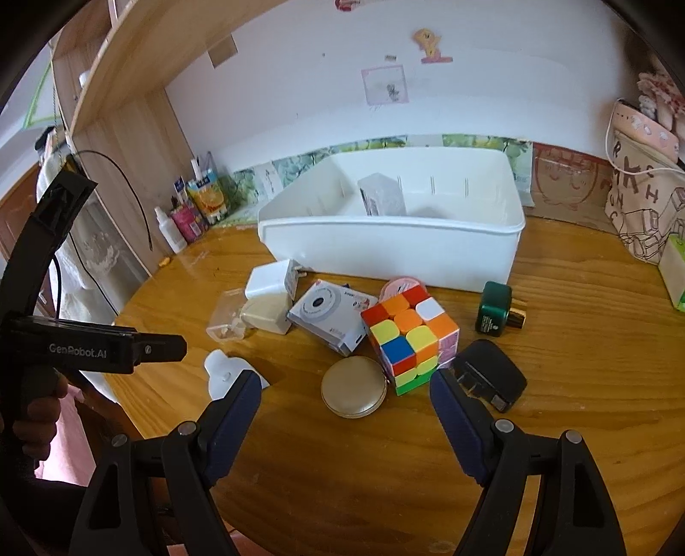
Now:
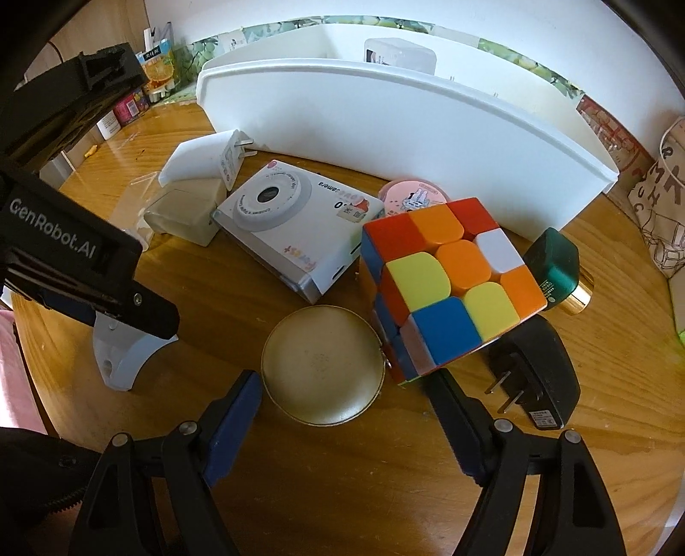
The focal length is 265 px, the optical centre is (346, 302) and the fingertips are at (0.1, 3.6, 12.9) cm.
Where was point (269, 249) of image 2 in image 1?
[321, 331]
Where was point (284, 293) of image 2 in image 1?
[332, 354]
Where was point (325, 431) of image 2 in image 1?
[356, 423]
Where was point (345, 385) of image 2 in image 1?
[364, 395]
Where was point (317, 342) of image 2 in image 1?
[349, 374]
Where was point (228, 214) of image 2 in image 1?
[297, 314]
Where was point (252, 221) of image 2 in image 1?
[311, 317]
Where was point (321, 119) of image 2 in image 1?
[340, 251]
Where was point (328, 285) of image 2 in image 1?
[354, 345]
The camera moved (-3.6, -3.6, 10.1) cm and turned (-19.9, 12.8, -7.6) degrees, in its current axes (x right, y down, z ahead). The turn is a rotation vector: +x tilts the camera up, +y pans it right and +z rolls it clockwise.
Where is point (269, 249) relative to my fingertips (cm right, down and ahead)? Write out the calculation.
In image 1: (321, 331)
Lens distortion: too large to triangulate
Depth: about 11.5 cm
Right of the camera: about -3.5 cm
Down from the camera: about -2.4 cm
Offset = (right, down, depth) - fingertips = (-3.5, -2.4, 11.5) - (0.1, 3.6, 12.9) = (-3.6, -6.0, -1.4) cm
If I closed now, would that point be between the fingertips? no
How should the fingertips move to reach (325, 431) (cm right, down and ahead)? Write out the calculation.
In image 1: (356, 423)
Lens distortion: small
With the camera's turn undone = (356, 423) rotated by (19.9, -12.8, 7.6) degrees = (288, 321)
Shift in y = 321 - 431 = -110 px
Pixels from centre = 321 - 302 = 19 px
Depth = (focal length * move down - pixels from centre * move ahead) / shift = (265 * (-3.6) - 19 * 10.1) / (-110) = (-954 - 191.9) / (-110) = -1145.9 / (-110) = 10.4 cm
Right of the camera: about -0.9 cm
Down from the camera: about 5.5 cm
Offset = (right, down, depth) - fingertips = (-0.9, 5.5, 10.4) - (0.1, 3.6, 12.9) = (-1.0, 1.9, -2.5) cm
If I closed now, would that point be between the fingertips? maybe
